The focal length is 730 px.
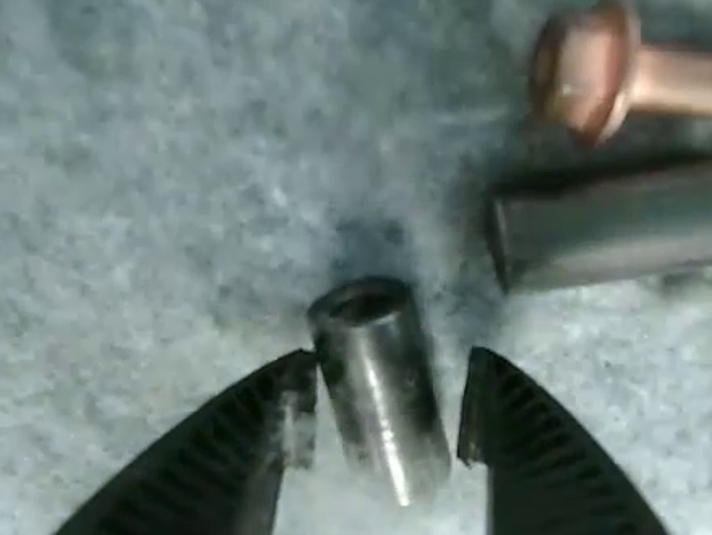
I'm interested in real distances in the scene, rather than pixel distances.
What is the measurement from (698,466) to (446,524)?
4.8 centimetres

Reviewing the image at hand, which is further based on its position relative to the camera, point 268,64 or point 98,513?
point 268,64

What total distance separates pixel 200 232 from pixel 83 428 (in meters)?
0.04

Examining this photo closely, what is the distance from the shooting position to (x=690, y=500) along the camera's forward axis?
139 mm

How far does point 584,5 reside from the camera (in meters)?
0.11

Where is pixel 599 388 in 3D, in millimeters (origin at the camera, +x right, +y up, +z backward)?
(43, -21, -131)

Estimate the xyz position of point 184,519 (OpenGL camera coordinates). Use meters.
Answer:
(-0.020, -0.029, -0.088)

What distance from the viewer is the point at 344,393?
4.40 inches

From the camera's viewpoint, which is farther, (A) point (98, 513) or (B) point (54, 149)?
(B) point (54, 149)

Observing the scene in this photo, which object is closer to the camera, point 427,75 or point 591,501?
point 591,501

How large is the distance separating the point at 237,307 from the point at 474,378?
0.136 feet

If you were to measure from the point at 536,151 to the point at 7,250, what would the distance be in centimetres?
8.8

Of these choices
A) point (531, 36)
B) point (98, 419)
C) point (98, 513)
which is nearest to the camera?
point (98, 513)

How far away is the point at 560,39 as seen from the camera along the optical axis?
98mm

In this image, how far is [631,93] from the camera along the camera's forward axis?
9.8cm

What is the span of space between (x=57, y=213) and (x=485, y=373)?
0.240ft

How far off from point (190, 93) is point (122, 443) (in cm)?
6.6

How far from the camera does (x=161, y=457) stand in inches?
3.78

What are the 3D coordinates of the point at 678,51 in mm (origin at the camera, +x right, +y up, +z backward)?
(45, 30, -100)

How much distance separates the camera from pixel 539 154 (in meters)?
0.12

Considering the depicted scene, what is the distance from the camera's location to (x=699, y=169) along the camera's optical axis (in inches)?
4.18

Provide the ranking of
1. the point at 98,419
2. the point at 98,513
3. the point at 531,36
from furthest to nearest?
the point at 98,419 → the point at 531,36 → the point at 98,513

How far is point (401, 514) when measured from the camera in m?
0.14
